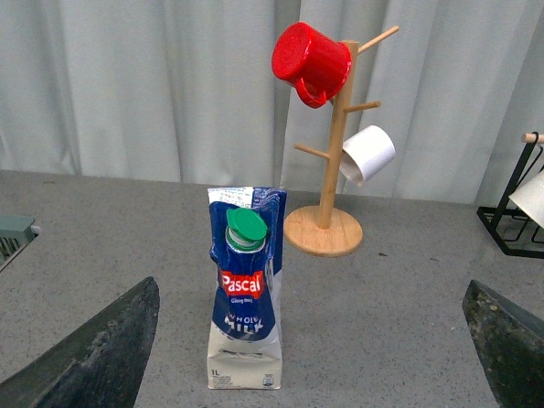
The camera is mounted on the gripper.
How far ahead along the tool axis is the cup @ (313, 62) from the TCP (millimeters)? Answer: 359
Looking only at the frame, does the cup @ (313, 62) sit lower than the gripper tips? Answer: No
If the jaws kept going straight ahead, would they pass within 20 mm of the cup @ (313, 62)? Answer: No
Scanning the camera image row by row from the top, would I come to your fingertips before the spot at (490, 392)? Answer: Yes
